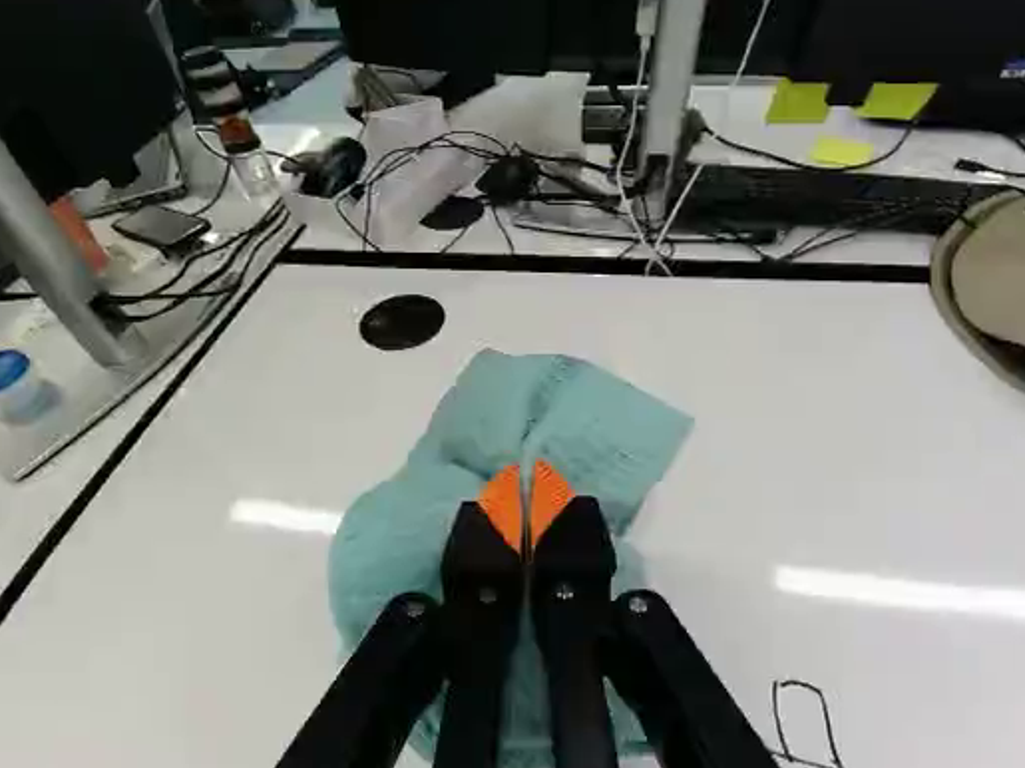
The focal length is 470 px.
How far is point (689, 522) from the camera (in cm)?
33.1
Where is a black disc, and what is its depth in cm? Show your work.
Location: (409, 321)
Edge pixels: (361, 322), (442, 322)
Size in pixels = 442 − 361 = 81 px
True size ≈ 8.5 cm
Depth = focal length × true size ÷ size in pixels = 470 × 8.5 ÷ 81 = 49.3 cm
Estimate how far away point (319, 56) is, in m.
4.017
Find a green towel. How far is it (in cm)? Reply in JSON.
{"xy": [510, 410], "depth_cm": 21.2}
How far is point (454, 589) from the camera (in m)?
0.128
